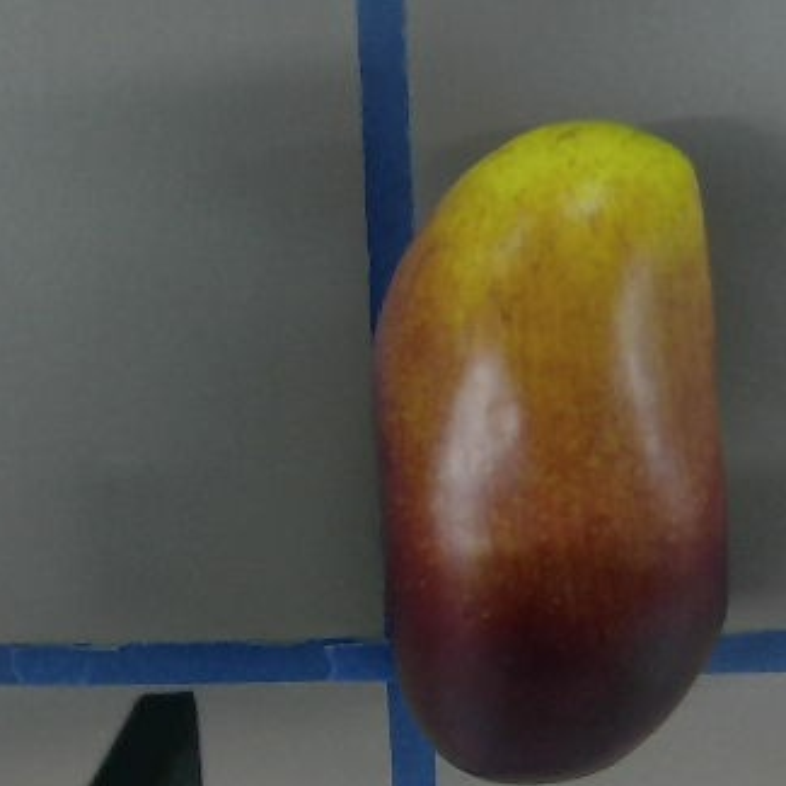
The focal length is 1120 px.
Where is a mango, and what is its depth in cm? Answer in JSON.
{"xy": [545, 330], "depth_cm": 18.0}
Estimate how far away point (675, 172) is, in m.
0.19
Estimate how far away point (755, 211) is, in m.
0.23
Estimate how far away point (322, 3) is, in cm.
22.4
